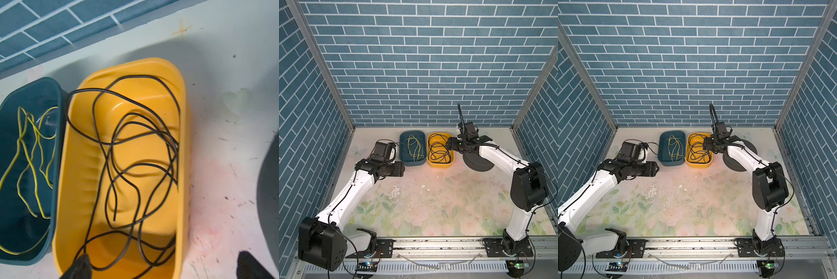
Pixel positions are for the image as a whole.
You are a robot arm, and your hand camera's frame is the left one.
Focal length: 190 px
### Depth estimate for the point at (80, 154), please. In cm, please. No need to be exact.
28 centimetres

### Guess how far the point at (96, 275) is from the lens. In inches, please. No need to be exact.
9 inches

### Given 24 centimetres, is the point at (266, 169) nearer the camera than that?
yes

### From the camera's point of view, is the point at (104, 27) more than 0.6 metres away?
no

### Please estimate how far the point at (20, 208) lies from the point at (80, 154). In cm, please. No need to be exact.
18 centimetres

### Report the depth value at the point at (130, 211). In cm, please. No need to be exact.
27 centimetres

